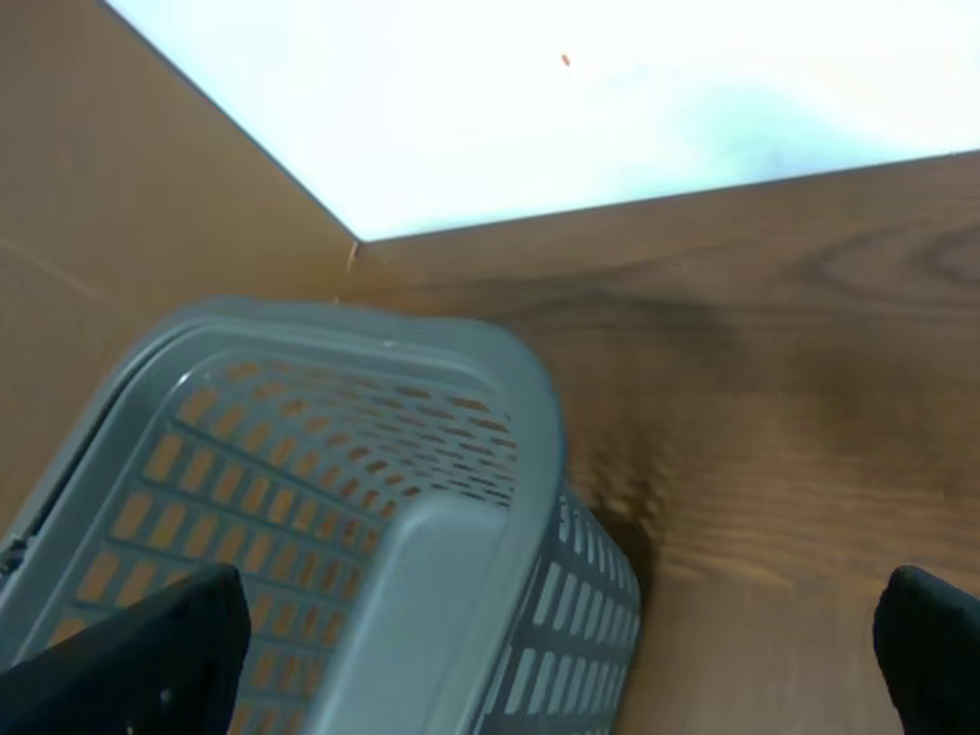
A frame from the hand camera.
Tell the distance of the fingers tips to the grey lattice basket at (431,356).
20.2 centimeters

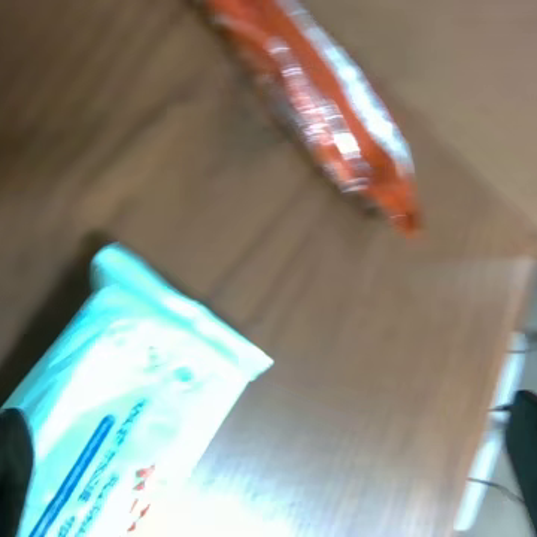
Tell the distance of the fingers tips to the pale blue packet at (132,402).
11.2 centimeters

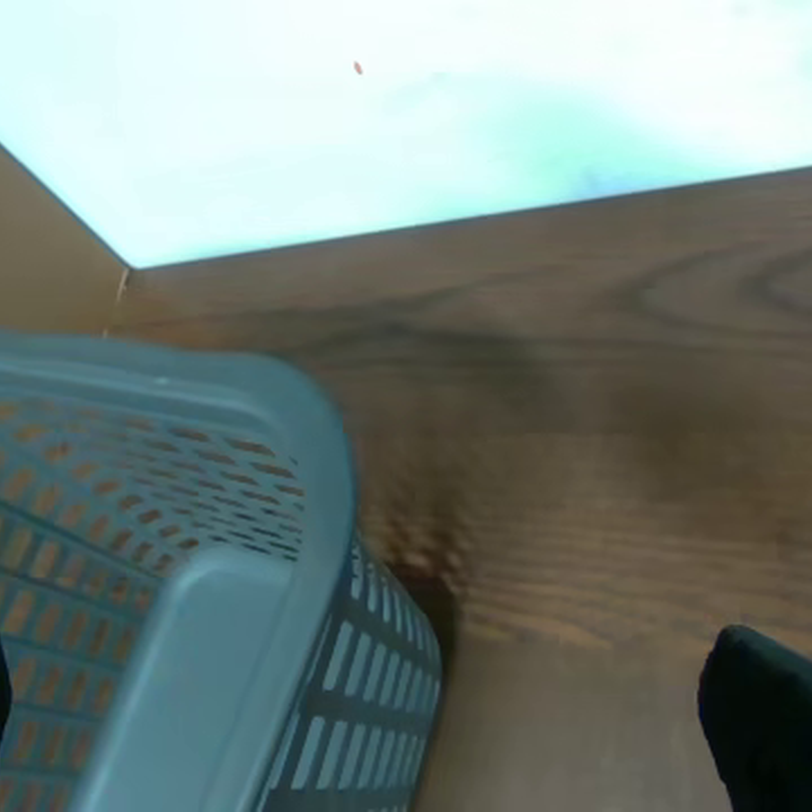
Tell the distance of the fingers tips to the grey basket at (75,542).
43.1 centimeters

